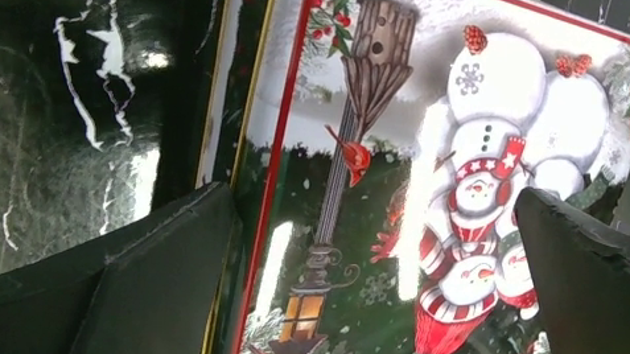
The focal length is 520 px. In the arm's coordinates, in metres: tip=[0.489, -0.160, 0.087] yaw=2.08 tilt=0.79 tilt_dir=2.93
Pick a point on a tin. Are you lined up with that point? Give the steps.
Tin: pixel (420, 93)
Spot straight below the gripper: (360, 187)
Error right in the picture ~ 0.020 m
Error up in the picture ~ 0.027 m
Picture right, in the arm's axes = (cos(yaw), sin(yaw)) = (cos(2.08), sin(2.08)) = (-0.487, 0.873)
Picture up, in the arm's axes = (-sin(yaw), cos(yaw)) = (-0.873, -0.487)
Move = error right * picture right + error up * picture up = 0.020 * (-0.487, 0.873) + 0.027 * (-0.873, -0.487) = (-0.033, 0.004) m
Target = tip + move = (0.489, -0.160) + (-0.033, 0.004) = (0.456, -0.156) m
Length of the move = sqrt((-0.033)**2 + 0.004**2) = 0.033 m
Lined up (within 0.02 m)? 0.033 >= 0.02, so no
